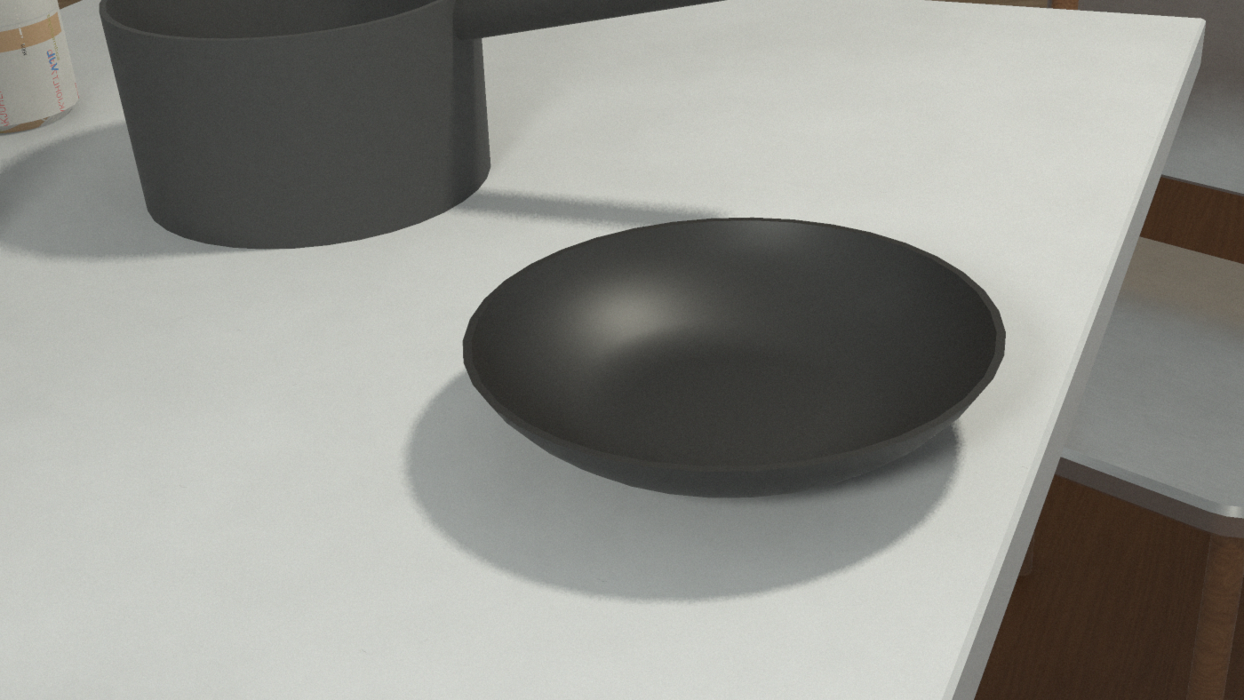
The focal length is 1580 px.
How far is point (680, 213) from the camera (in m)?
0.702
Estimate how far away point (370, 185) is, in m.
0.686
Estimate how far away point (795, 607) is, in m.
0.451
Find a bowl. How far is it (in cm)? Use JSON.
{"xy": [734, 353], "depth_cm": 57.7}
